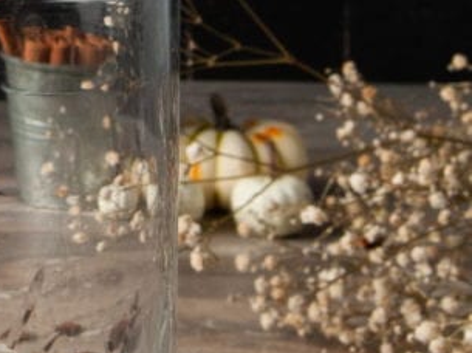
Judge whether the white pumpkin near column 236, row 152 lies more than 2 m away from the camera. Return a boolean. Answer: False
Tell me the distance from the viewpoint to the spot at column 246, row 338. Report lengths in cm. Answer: Around 74.0 cm
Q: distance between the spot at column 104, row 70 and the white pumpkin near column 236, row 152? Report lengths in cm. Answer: Around 37.2 cm
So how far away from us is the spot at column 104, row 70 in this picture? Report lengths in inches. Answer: Around 19.3 in
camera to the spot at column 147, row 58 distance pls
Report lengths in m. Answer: Around 0.497 m
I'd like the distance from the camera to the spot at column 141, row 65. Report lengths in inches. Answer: Around 19.5 in
